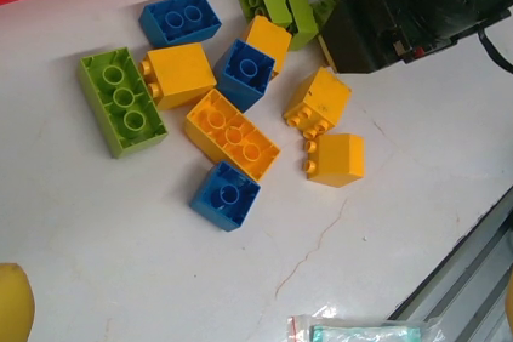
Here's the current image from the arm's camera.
If you scanned the image starting at its right edge, which would you reach last, the long lime green brick @ (109,79) or the orange-yellow brick @ (226,135)?

The long lime green brick

If the image were rotated 180 degrees, which side would the long lime green brick @ (109,79) be on, left or right?

Right

In top-left-origin pixel coordinates, is the y of the small blue brick @ (180,20) minus the y of the orange-yellow brick @ (226,135) positive or negative?

Negative

